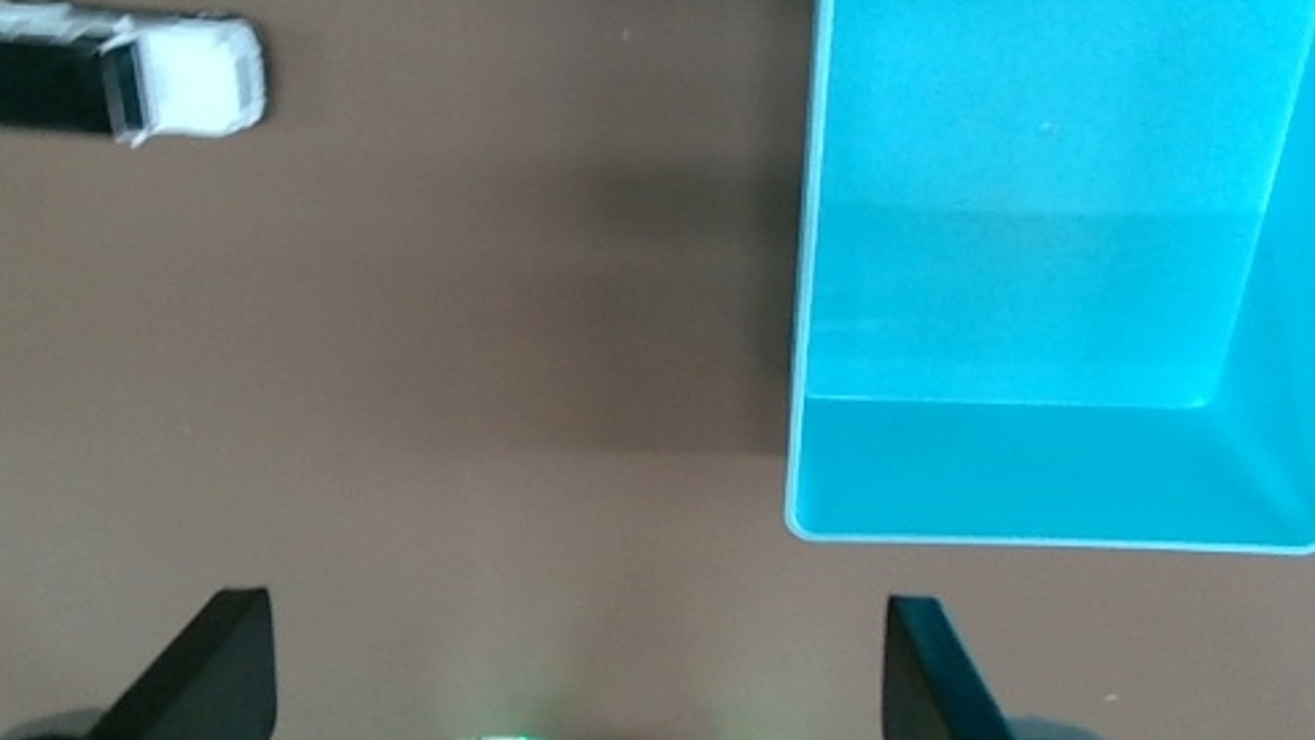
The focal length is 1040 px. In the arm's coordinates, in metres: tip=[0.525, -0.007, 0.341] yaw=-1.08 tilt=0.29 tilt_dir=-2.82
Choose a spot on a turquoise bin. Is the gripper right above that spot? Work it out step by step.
Turquoise bin: at (1163, 57)
Going straight down, the gripper lands at: (660, 82)
Gap right in the image ≈ 0.227 m
Gap up in the image ≈ 0.013 m
Image right, in the arm's axes = (cos(yaw), sin(yaw)) = (cos(-1.08), sin(-1.08)) = (0.471, -0.882)
Image up, in the arm's axes = (-sin(yaw), cos(yaw)) = (0.882, 0.471)
Move = gap right × image right + gap up × image up = 0.227 × (0.471, -0.882) + 0.013 × (0.882, 0.471) = (0.118, -0.194) m
New position = tip + move = (0.525, -0.007) + (0.118, -0.194) = (0.643, -0.201) m
Length of the move = √(0.118² + (-0.194)²) = 0.227 m
Lined up (within 0.02 m)? 0.227 ≥ 0.02, so no
